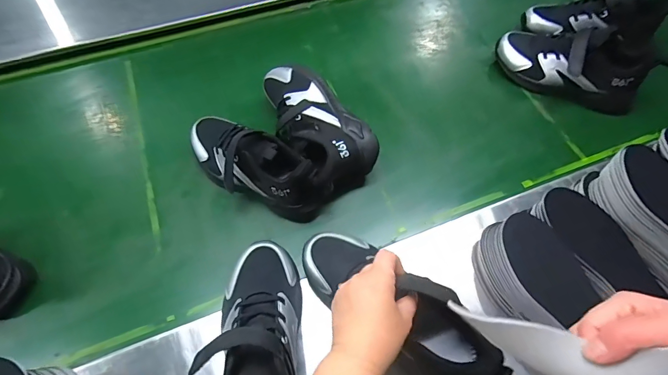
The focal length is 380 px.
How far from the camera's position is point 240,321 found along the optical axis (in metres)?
0.404

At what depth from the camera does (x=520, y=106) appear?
2.173 feet

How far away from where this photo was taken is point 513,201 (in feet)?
1.784

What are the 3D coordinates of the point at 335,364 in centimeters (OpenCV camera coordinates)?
(0.1, 13.8, 29.4)

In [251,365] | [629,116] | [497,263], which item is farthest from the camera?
[629,116]

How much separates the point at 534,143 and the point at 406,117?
0.217m

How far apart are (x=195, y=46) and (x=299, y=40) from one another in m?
0.199

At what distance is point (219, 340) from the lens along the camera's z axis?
378 millimetres

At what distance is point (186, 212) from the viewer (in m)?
0.564

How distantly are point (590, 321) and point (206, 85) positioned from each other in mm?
648

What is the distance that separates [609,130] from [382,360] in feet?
2.025

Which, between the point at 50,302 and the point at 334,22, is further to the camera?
the point at 334,22

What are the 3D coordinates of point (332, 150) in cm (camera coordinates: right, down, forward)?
(-0.2, -5.2, 52.8)

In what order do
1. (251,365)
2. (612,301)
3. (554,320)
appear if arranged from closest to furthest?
(612,301), (251,365), (554,320)

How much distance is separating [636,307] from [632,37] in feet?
2.013

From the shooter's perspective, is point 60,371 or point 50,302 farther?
point 50,302

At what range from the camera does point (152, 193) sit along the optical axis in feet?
1.891

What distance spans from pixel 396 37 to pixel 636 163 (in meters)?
0.463

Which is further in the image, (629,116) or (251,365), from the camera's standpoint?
(629,116)

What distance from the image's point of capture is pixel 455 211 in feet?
1.866

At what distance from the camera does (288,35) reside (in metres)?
0.735

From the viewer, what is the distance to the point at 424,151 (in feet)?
2.011

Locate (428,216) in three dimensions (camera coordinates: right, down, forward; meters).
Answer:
(0.142, 0.043, 0.565)
